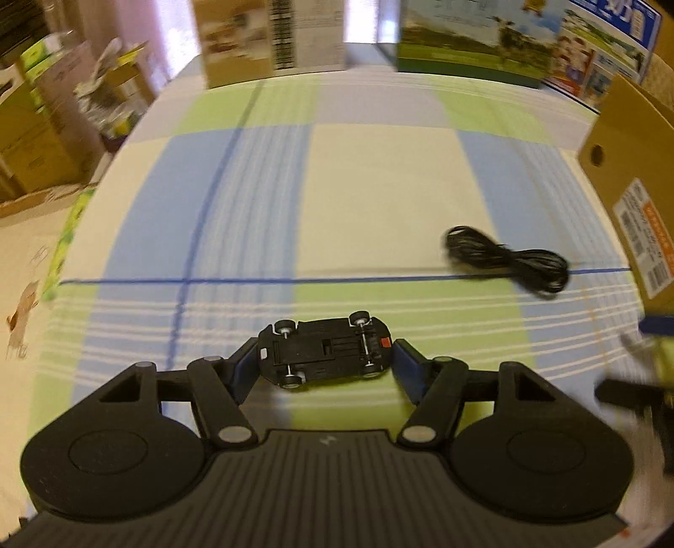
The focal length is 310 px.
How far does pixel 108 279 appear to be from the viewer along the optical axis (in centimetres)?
19.0

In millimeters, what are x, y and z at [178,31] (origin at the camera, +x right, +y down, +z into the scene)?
(-643, -1014, 938)

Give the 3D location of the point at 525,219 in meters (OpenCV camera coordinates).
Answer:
(0.162, -0.041, 0.221)

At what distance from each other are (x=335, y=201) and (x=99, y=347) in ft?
0.646

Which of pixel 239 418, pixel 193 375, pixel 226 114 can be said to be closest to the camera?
pixel 239 418

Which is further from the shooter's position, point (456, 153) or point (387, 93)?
point (387, 93)

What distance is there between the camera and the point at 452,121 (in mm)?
296

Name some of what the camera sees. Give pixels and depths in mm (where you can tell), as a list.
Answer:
- cardboard box [632, 168]
- upturned toy car [324, 350]: 145 mm

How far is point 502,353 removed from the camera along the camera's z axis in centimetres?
16.4

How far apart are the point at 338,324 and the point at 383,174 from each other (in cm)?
14.3

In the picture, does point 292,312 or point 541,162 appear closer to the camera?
point 292,312

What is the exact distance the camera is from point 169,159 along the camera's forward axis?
0.260 meters

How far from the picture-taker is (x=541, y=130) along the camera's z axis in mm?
305

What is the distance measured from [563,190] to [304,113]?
0.911 ft

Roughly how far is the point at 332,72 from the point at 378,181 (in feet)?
0.735

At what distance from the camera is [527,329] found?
6.77 inches

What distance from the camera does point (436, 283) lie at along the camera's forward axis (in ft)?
0.626

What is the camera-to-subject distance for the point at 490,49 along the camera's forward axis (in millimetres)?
328
